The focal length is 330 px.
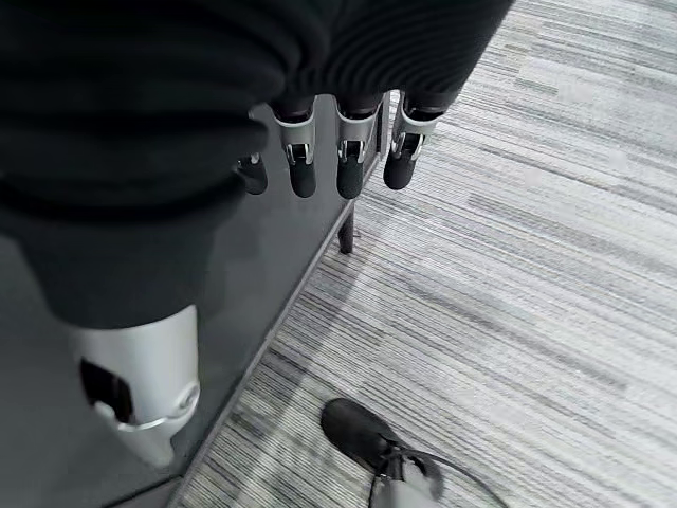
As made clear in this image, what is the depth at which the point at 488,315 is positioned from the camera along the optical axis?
54.9 cm

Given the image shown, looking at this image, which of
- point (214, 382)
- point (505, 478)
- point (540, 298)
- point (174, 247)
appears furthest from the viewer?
point (540, 298)

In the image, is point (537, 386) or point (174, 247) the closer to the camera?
point (174, 247)

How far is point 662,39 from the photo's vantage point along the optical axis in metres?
0.713

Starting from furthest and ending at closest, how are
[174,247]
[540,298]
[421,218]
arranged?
[421,218]
[540,298]
[174,247]

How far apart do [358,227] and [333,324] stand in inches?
7.68

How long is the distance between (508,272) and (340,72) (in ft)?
1.929

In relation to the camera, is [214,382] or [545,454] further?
[545,454]

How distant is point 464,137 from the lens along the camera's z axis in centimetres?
68.5

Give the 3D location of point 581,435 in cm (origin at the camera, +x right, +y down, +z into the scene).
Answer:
(36.9, 23.6, 47.3)

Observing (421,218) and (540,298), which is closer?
(540,298)

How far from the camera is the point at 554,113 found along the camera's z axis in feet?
2.223

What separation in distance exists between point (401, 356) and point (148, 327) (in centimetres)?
52.3

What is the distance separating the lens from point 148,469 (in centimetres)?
22.7

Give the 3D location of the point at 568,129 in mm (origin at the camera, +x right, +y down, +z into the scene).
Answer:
(488, -277, 659)

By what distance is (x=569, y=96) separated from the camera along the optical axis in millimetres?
687

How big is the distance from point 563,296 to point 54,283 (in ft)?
2.154

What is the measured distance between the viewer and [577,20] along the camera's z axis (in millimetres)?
761

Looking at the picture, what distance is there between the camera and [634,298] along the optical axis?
529 mm

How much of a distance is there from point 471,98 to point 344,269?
47.2cm

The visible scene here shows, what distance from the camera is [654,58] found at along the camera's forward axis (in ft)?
2.285

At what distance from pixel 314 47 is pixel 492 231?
622 millimetres

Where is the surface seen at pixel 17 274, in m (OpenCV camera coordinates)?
(-0.096, 0.001, 0.105)
